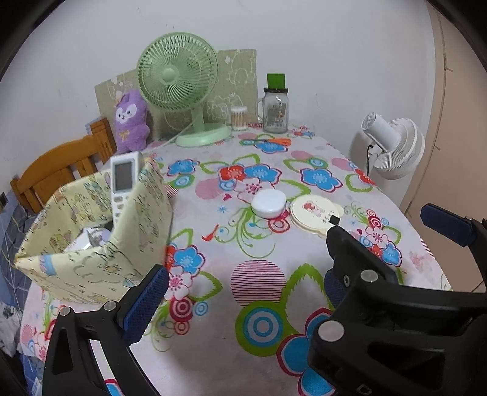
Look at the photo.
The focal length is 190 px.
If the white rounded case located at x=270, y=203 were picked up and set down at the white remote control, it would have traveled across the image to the left.
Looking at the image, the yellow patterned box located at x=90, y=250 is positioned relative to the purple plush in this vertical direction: down.
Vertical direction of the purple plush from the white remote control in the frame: up
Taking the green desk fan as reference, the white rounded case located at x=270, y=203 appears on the right side in the photo.
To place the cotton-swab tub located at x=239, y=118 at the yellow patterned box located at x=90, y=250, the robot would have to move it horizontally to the left in the image.
